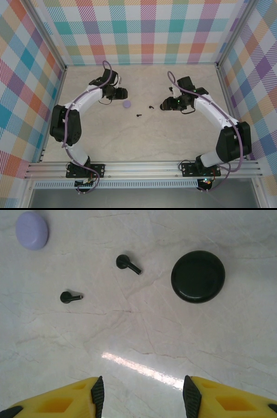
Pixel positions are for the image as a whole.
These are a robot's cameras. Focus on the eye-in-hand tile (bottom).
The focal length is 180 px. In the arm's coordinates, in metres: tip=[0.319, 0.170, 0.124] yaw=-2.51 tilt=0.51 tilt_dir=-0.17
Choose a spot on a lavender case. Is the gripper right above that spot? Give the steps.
Lavender case: pixel (32, 230)
Spot straight below the gripper: (180, 340)
Offset right in the picture ≈ -0.194 m
Offset up in the picture ≈ 0.139 m
Picture right, in the arm's axes = (cos(yaw), sin(yaw)) = (cos(-2.51), sin(-2.51)) = (-0.807, -0.590)
Picture up, in the arm's axes = (-sin(yaw), cos(yaw)) = (0.590, -0.807)
Move = offset right · picture right + offset up · picture up = -0.194 · (-0.807, -0.590) + 0.139 · (0.590, -0.807) = (0.239, 0.002) m
Target = tip + move = (0.319, 0.170) + (0.239, 0.002) = (0.558, 0.172) m
Distance to move = √(0.239² + 0.002²) = 0.239 m
Lined up (within 0.02 m)? 0.239 ≥ 0.02, so no
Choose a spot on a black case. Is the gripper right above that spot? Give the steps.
Black case: pixel (198, 276)
Spot straight below the gripper: (180, 340)
Offset right in the picture ≈ 0.019 m
Offset up in the picture ≈ 0.064 m
Picture right, in the arm's axes = (cos(yaw), sin(yaw)) = (cos(-2.51), sin(-2.51)) = (-0.807, -0.590)
Picture up, in the arm's axes = (-sin(yaw), cos(yaw)) = (0.590, -0.807)
Move = offset right · picture right + offset up · picture up = 0.019 · (-0.807, -0.590) + 0.064 · (0.590, -0.807) = (0.022, -0.063) m
Target = tip + move = (0.319, 0.170) + (0.022, -0.063) = (0.341, 0.107) m
Distance to move = √(0.022² + (-0.063)²) = 0.067 m
Lined up (within 0.02 m)? 0.067 ≥ 0.02, so no
